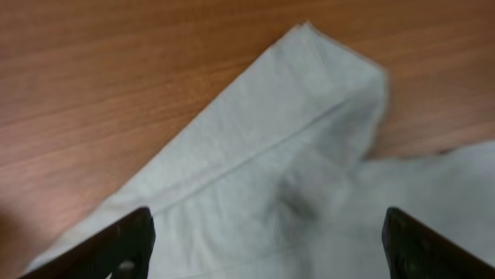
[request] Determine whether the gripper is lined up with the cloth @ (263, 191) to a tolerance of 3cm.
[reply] No.
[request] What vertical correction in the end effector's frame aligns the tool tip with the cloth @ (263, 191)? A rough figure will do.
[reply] 6cm down.
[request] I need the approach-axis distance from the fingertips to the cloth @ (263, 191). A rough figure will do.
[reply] Approx. 9cm.
